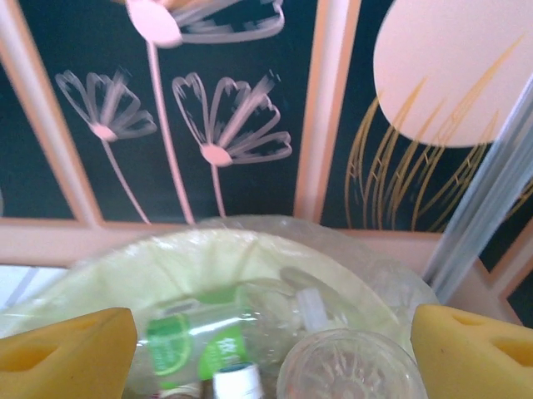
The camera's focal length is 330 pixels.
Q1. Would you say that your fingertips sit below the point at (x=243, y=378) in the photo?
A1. No

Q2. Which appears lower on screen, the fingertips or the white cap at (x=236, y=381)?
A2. The white cap at (x=236, y=381)

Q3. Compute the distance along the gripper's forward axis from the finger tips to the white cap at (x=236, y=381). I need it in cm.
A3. 7.2 centimetres

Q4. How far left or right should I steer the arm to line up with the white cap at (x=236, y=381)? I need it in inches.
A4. Left 0.9 inches

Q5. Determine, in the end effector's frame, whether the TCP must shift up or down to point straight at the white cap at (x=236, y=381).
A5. Down

